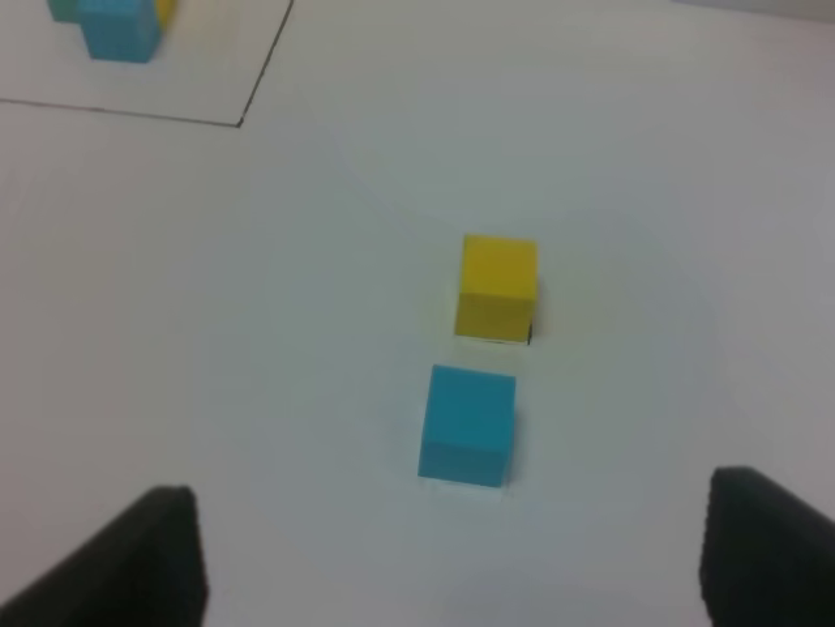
To keep clear of the loose yellow cube at (497,286), which way should the gripper head, left or right, from the camera's view?
Answer: left
If grasping right here misses the loose yellow cube at (497,286), was the gripper too far to the right or left in the camera view?
Answer: left
